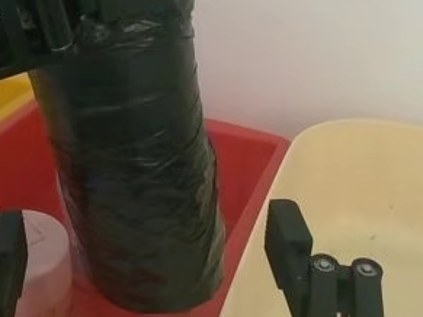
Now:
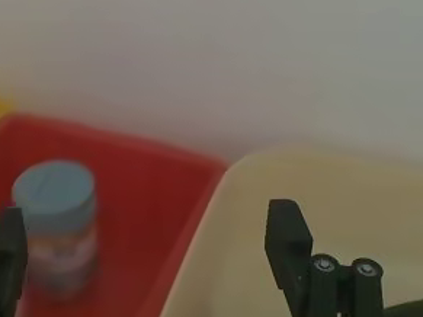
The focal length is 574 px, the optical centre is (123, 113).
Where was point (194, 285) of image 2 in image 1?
[258, 263]
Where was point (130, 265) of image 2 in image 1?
hidden
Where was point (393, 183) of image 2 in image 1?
out of view
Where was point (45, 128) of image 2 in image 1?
hidden
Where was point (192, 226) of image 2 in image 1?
[254, 199]
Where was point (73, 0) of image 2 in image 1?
out of view
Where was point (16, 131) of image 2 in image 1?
hidden
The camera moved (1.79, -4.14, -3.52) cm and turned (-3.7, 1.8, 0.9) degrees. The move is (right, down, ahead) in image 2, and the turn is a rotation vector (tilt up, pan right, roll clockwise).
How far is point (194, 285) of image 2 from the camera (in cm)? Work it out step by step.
Match in image 1: (258, 263)
Lens distortion: small
Corrected for the turn = (258, 263) rotated by (3.7, -1.8, -0.9) degrees = (239, 221)
Shift in y = 221 - 285 = -64 px
Pixels from centre = 221 - 113 = 108 px
Depth = (focal length × move down - pixels from centre × move ahead) / shift = (574 × (-4.14) - 108 × (-3.52)) / (-64) = (-2376.36 - (-380.16)) / (-64) = -1996.2 / (-64) = 31.2 cm
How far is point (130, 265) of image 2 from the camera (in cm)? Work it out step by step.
Match in image 1: hidden, so can't triangulate
Estimated depth ≈ 39.1 cm
